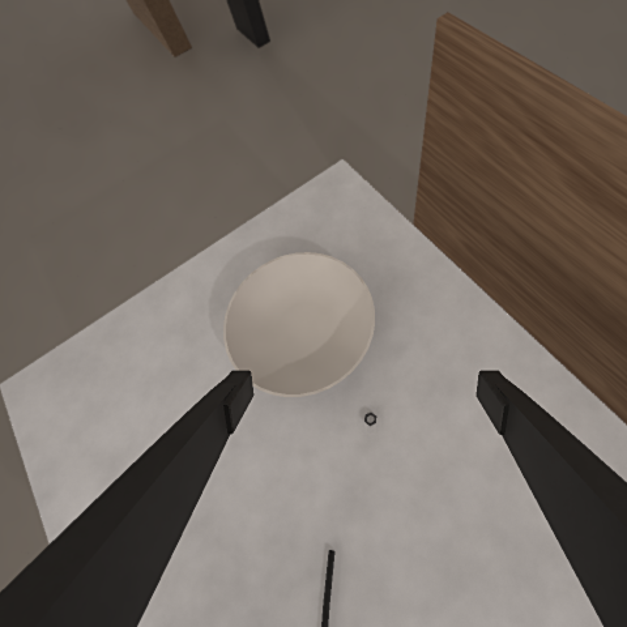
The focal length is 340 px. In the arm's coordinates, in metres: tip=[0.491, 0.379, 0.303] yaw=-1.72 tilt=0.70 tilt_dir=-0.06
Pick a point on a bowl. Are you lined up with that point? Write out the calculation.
Bowl: at (299, 324)
Going straight down, the gripper lands at: (378, 422)
Error right in the picture ≈ -0.096 m
Error up in the picture ≈ 0.118 m
Picture right, in the arm's axes = (cos(yaw), sin(yaw)) = (cos(-1.72), sin(-1.72)) = (-0.149, -0.989)
Picture up, in the arm's axes = (-sin(yaw), cos(yaw)) = (0.989, -0.149)
Move = error right × picture right + error up × picture up = -0.096 × (-0.149, -0.989) + 0.118 × (0.989, -0.149) = (0.131, 0.077) m
Goal = tip + move = (0.491, 0.379) + (0.131, 0.077) = (0.622, 0.456) m
Distance to move = √(0.131² + 0.077²) = 0.152 m
Lined up (within 0.02 m)? 0.152 ≥ 0.02, so no
